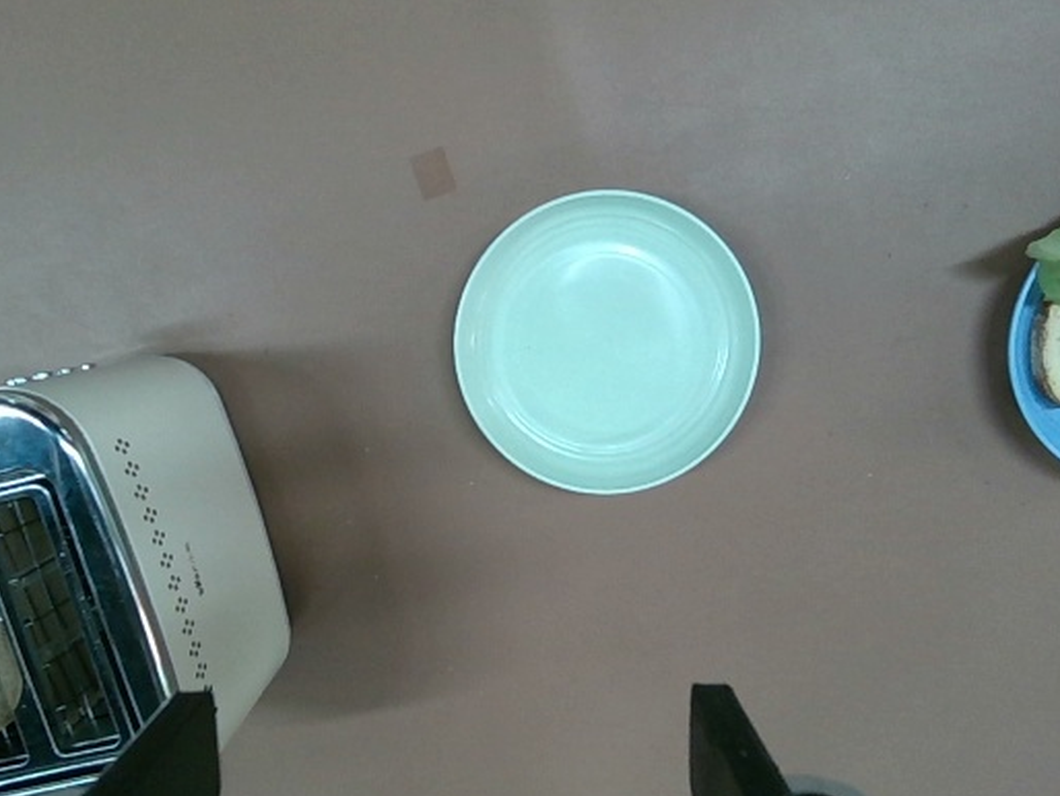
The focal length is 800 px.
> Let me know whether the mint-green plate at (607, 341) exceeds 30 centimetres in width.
no
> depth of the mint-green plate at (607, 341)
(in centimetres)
53.8 centimetres
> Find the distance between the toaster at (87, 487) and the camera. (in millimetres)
391 millimetres
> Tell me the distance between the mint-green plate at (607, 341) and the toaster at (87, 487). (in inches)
12.6 inches
